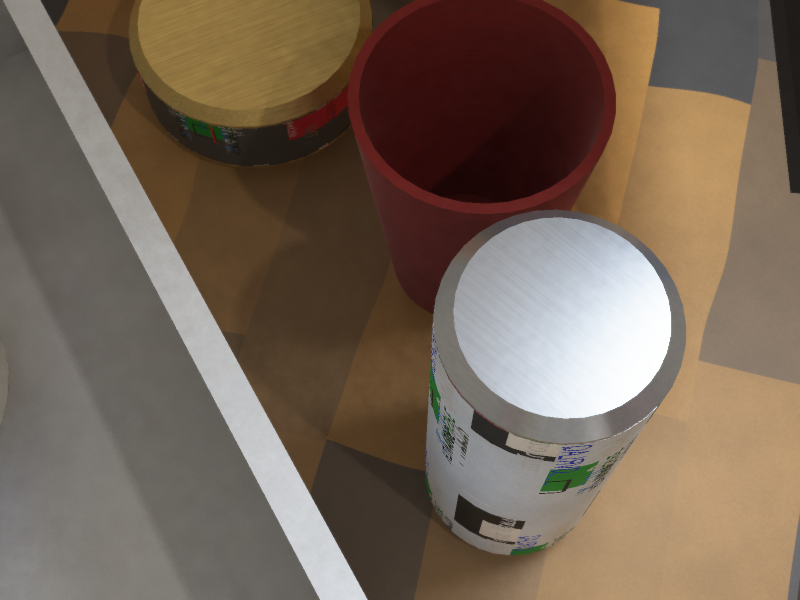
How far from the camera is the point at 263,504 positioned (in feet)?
1.125

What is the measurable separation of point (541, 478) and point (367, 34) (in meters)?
0.192

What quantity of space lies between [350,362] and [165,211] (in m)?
0.088

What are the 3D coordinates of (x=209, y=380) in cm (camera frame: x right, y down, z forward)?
(-4.1, 1.7, 23.6)

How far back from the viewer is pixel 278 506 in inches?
8.85

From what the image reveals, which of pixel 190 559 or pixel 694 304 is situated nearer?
pixel 190 559

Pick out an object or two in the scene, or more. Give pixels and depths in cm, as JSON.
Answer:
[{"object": "cup", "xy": [474, 123], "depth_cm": 35.0}]

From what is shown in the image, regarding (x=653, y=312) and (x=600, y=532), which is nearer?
(x=653, y=312)

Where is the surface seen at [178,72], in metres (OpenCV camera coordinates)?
(-0.075, -0.077, 0.369)

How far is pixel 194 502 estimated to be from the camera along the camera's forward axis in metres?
0.343

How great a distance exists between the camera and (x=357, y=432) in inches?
13.98

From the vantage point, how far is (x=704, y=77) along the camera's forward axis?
0.408m

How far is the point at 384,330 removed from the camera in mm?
369

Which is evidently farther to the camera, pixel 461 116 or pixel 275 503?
pixel 461 116

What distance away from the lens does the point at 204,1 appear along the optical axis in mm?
380

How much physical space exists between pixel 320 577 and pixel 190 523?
132 millimetres

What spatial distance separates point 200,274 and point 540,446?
18.7 centimetres

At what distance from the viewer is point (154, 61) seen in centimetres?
37.1
